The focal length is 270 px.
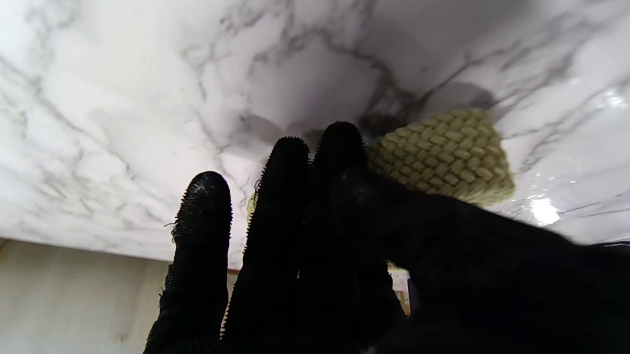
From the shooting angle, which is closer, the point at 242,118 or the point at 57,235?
the point at 242,118

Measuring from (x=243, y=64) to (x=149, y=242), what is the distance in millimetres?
328

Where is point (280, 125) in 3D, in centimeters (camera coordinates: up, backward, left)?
(2.5, -12.4, 1.3)

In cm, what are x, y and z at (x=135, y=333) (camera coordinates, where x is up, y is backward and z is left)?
(-24.9, -43.2, 28.1)

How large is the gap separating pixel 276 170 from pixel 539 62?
0.098 metres

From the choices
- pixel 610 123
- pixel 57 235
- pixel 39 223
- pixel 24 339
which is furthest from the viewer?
pixel 24 339

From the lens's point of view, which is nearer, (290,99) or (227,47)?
(227,47)

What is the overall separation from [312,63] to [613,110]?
125 mm

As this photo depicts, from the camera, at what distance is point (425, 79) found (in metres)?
0.098

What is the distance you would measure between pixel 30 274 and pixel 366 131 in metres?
0.554

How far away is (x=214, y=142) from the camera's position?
0.140 meters

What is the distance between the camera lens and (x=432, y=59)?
0.090m

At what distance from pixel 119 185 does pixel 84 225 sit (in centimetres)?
15.1

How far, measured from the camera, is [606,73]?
9.1cm

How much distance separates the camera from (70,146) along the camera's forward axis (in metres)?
0.148

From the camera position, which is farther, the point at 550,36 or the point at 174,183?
the point at 174,183

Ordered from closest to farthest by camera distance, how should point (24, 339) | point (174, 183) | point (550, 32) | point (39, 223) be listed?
point (550, 32), point (174, 183), point (39, 223), point (24, 339)

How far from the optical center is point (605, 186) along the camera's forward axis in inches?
6.48

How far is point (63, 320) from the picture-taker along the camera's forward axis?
0.390m

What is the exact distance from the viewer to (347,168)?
9.6 cm

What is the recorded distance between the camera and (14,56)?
3.74 inches

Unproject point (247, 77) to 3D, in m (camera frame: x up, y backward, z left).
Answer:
(0.039, -0.101, 0.023)

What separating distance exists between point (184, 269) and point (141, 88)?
7.4cm
